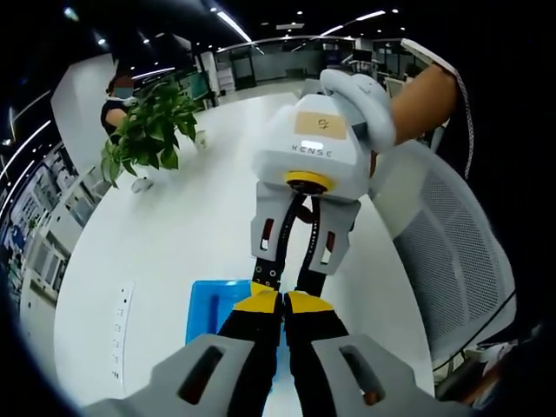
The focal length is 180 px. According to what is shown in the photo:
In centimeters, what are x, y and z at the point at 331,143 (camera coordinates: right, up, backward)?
(2.3, 3.1, -8.0)

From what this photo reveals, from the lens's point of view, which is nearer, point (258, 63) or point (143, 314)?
point (143, 314)

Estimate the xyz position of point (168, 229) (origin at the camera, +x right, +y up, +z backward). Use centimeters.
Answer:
(-29.5, -5.3, -40.8)

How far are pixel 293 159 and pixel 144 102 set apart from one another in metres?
0.620

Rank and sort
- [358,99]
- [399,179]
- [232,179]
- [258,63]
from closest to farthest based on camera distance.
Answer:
[358,99] < [399,179] < [232,179] < [258,63]

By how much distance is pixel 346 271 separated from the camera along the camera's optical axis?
0.286 m

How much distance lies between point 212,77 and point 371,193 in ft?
20.535

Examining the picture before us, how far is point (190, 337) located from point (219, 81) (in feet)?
22.566

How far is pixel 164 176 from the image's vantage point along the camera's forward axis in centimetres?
61.5

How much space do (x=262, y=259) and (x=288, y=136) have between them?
0.335ft

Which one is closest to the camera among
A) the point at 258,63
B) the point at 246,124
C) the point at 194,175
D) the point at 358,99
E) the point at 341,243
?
the point at 358,99

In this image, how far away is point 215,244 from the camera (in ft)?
1.185

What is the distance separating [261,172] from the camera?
0.104 meters

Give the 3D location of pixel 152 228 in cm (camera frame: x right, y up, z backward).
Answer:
(-36.3, -5.2, -42.0)

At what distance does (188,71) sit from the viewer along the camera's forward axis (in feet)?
12.048

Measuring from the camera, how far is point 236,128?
85.3 centimetres

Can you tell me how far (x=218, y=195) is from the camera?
473 millimetres

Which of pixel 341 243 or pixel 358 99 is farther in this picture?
pixel 341 243

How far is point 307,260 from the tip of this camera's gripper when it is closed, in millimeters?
37

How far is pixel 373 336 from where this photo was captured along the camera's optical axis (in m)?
0.199

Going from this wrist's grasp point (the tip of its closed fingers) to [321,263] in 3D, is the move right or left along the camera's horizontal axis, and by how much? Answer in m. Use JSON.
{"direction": "right", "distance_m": 0.028}

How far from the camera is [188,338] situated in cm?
18.2

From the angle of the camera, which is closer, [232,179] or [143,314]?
[143,314]

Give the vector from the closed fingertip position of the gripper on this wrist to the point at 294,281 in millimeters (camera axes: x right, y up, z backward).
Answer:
(18, -61, -171)

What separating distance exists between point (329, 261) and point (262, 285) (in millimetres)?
59

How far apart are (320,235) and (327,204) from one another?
2.5 cm

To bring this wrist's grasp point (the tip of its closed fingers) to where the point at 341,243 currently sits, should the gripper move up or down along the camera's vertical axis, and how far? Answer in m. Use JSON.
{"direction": "up", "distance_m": 0.031}
